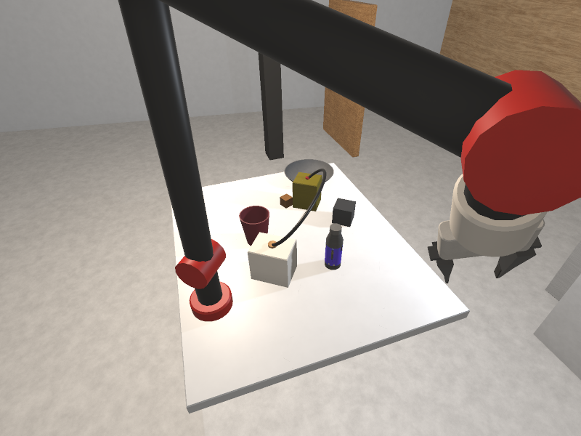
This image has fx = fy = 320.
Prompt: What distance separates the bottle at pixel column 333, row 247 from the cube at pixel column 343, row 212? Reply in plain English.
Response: About 7.7in, straight-line.

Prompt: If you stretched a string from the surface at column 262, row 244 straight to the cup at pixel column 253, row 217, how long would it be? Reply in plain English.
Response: Approximately 6.7in.

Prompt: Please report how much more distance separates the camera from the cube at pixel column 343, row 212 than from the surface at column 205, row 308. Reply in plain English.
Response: Close to 9.7in.

